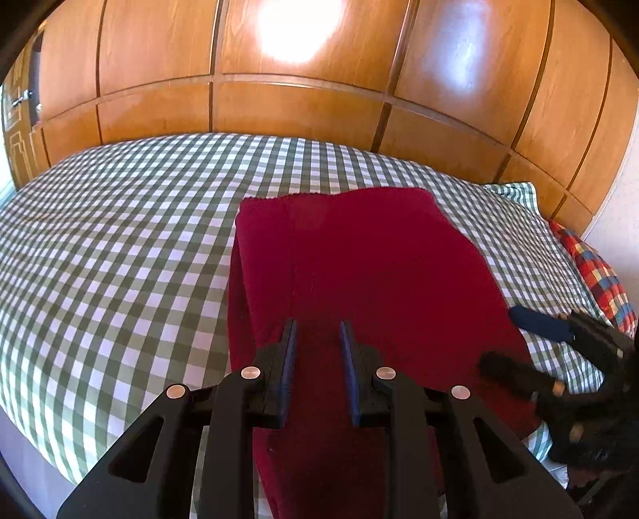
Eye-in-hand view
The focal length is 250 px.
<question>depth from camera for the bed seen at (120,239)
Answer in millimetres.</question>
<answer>201 millimetres from the camera.</answer>
